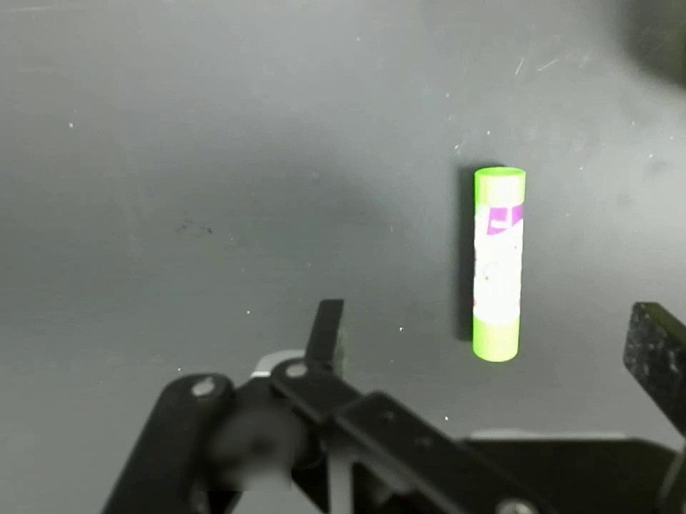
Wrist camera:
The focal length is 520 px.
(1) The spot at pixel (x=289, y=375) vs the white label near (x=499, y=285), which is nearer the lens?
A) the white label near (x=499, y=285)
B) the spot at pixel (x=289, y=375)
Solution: B
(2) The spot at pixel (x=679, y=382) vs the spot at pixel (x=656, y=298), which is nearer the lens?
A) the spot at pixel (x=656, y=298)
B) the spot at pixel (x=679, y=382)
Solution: B
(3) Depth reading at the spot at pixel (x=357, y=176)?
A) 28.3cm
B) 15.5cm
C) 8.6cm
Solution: A
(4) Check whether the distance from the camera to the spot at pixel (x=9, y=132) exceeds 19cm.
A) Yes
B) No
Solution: A
